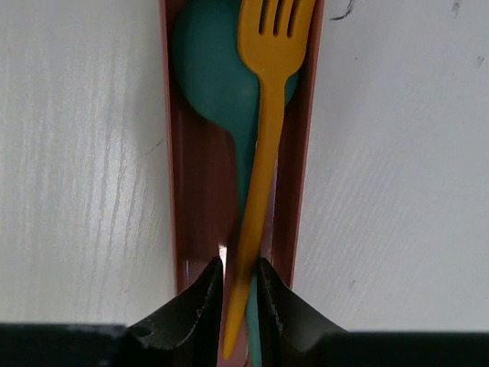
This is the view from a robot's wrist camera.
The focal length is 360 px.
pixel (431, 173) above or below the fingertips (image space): above
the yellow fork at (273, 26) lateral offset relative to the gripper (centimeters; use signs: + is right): 1.1
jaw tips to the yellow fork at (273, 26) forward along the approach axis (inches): 1.1
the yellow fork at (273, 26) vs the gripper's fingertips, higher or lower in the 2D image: higher
